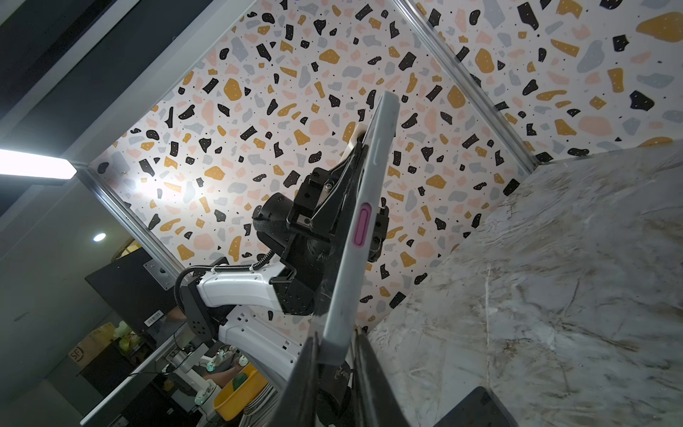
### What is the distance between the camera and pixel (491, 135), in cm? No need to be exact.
77 cm

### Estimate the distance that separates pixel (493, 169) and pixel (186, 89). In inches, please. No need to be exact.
40 in

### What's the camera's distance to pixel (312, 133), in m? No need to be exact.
0.77 m

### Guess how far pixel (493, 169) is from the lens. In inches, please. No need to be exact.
30 in

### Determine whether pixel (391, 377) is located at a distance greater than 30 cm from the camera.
Yes

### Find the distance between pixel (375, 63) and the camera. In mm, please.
760 mm

